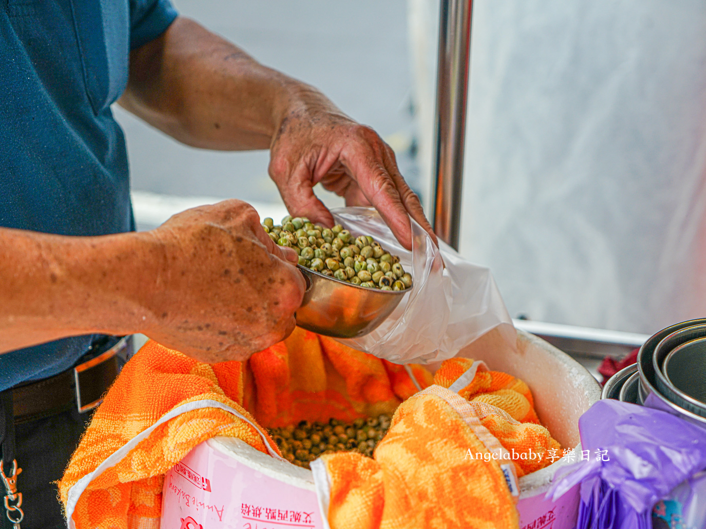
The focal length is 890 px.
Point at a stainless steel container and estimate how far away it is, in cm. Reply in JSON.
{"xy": [343, 306], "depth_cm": 64.3}
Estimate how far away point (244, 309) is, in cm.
55.1
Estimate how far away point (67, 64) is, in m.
0.681
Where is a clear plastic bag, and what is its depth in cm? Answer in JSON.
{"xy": [430, 298], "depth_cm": 69.2}
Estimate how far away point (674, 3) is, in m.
0.959
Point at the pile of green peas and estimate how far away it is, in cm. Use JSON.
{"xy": [340, 254], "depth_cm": 68.5}
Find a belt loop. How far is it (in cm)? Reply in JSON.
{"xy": [0, 427], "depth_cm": 65.1}
